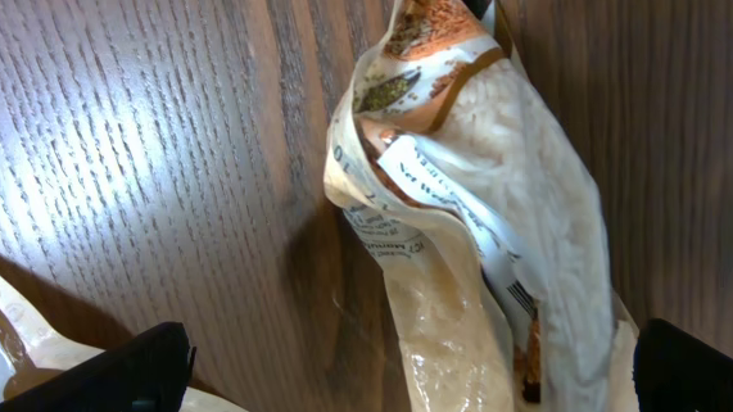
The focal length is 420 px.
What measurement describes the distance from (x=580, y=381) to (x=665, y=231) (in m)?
0.09

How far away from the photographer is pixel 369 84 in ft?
0.28

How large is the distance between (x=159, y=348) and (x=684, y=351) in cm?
10.1

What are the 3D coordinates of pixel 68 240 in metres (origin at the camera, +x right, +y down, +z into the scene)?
(-0.090, 0.010, 0.129)

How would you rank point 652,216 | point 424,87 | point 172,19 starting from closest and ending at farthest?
point 424,87 → point 172,19 → point 652,216

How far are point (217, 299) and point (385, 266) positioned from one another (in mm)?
55

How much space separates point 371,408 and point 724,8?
0.17 m

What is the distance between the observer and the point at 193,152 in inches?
4.86

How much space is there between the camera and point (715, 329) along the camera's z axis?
149 millimetres

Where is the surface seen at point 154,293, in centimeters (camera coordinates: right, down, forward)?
(-6.7, 2.8, 13.5)

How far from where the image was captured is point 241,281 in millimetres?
136

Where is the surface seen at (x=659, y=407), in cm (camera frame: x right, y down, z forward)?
(5.9, 4.1, 8.1)

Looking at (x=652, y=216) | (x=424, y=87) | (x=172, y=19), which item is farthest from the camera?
(x=652, y=216)

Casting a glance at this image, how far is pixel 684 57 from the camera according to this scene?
0.12 metres

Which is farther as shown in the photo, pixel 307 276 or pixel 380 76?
pixel 307 276

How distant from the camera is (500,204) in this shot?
0.07m

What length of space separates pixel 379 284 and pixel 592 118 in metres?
0.09

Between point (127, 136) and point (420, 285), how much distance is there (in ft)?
0.32

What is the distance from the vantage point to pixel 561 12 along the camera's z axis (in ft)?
0.38

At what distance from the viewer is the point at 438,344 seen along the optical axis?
13.6cm

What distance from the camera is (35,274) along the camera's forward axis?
0.13 m

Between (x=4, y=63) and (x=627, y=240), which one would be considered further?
(x=627, y=240)

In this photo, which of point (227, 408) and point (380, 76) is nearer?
point (380, 76)
